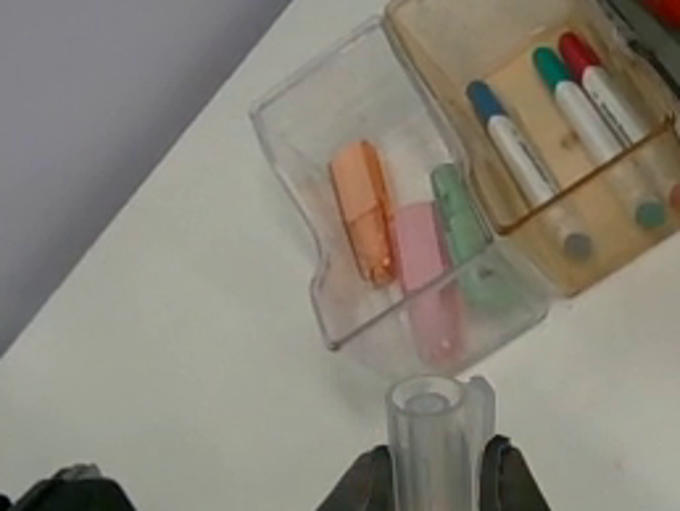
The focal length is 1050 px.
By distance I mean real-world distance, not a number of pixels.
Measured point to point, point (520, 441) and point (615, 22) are 18.2 cm apart.
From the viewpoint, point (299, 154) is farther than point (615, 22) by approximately 8.9 cm.
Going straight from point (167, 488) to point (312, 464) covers 8.7 cm.
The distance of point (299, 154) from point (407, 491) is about 39.8 cm.
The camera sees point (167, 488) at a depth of 51.7 cm.
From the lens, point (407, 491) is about 14.0 cm away.
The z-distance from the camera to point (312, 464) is 47.2 cm.
